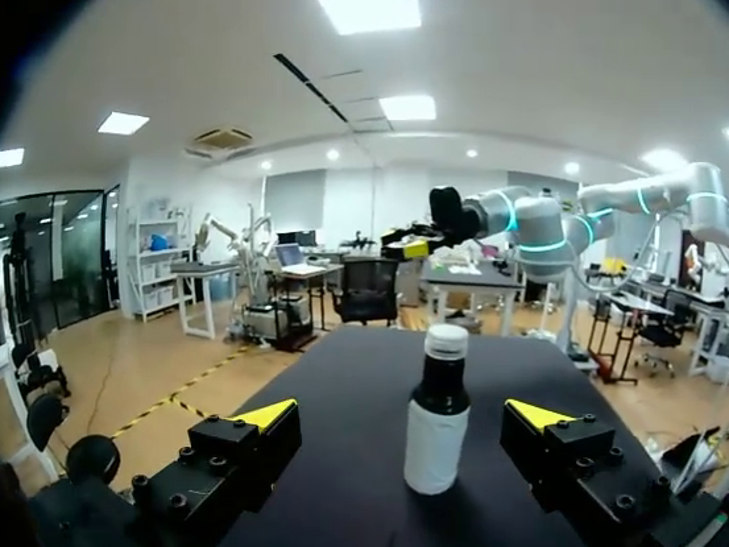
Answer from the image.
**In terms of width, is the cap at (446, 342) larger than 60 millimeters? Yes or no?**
no

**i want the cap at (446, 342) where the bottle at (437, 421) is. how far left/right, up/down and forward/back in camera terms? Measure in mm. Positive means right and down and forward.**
-6, +77, +2

